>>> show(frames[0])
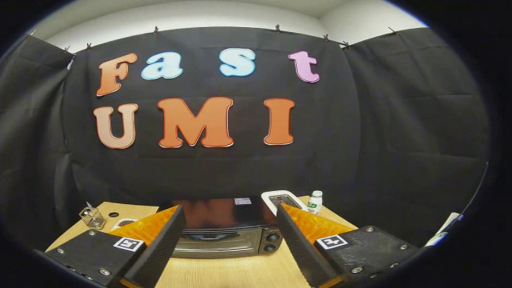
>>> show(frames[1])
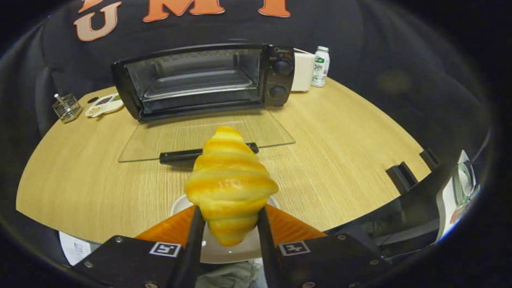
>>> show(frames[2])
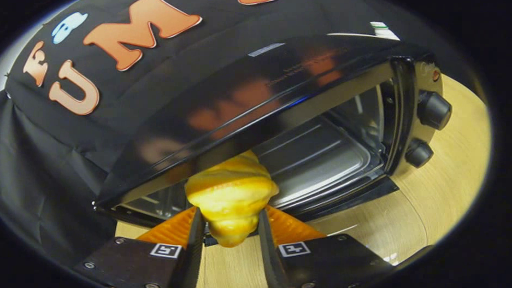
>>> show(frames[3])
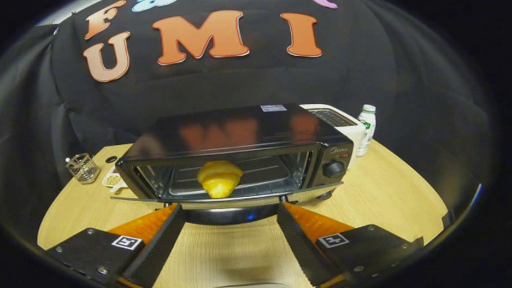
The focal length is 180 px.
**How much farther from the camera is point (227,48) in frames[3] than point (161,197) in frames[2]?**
403 millimetres

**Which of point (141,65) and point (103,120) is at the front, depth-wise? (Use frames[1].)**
Point (141,65)

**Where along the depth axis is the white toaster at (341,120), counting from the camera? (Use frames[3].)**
492 millimetres

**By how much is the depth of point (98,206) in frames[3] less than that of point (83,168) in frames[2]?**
309 millimetres

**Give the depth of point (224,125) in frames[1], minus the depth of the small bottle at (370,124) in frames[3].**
-109 millimetres

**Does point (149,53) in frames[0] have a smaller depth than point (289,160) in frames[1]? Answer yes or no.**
No

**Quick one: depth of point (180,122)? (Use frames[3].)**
372 millimetres

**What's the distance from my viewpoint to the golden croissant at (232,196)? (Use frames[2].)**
112 millimetres

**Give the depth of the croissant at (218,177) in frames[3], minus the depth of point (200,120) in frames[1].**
-82 millimetres

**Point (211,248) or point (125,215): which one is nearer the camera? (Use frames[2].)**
Point (125,215)

